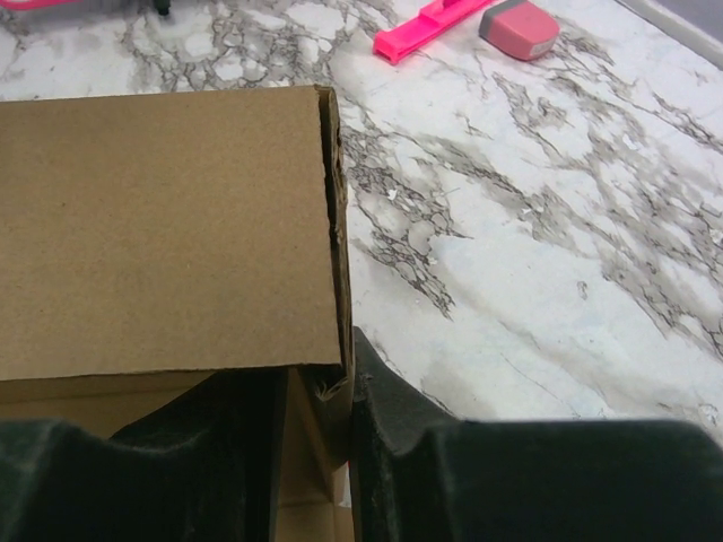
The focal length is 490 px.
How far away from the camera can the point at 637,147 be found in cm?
35.8

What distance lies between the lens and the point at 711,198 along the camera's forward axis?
33.7 centimetres

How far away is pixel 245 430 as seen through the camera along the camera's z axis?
0.08m

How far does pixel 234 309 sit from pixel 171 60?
1.241ft

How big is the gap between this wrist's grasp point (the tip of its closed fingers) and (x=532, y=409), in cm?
15.5

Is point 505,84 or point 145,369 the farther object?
point 505,84

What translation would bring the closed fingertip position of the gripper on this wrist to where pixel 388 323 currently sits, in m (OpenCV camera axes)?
(0.029, 0.009, 0.125)

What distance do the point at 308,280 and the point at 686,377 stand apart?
0.27m

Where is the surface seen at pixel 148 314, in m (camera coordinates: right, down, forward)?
(-0.032, 0.006, 0.071)

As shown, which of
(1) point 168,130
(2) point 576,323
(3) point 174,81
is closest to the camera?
(1) point 168,130

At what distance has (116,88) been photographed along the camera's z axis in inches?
14.19

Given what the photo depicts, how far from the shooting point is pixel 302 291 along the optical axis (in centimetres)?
7.4

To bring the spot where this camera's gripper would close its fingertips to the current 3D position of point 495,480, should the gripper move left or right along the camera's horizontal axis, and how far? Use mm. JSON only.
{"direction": "right", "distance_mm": 23}

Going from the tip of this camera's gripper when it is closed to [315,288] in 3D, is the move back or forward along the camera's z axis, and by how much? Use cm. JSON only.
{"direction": "back", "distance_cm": 7.5}

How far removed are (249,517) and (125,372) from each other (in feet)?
0.11

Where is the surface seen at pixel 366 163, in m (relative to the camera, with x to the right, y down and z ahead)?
(0.003, -0.073, 0.335)

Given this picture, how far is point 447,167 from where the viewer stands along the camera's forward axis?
0.34 metres

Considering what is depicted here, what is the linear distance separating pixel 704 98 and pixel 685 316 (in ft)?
0.67

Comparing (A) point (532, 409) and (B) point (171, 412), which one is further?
(A) point (532, 409)

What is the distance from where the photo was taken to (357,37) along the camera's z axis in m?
0.41

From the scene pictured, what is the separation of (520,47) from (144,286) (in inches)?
15.74

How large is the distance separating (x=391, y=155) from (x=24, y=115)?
0.27m

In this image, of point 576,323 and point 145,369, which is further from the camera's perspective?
point 576,323

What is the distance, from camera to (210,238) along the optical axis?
0.254 ft

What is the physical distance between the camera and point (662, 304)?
0.29 m

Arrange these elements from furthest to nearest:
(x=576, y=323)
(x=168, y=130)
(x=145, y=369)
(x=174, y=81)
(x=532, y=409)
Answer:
1. (x=174, y=81)
2. (x=576, y=323)
3. (x=532, y=409)
4. (x=168, y=130)
5. (x=145, y=369)

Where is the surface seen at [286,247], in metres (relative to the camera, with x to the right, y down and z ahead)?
(-0.012, -0.004, 0.077)
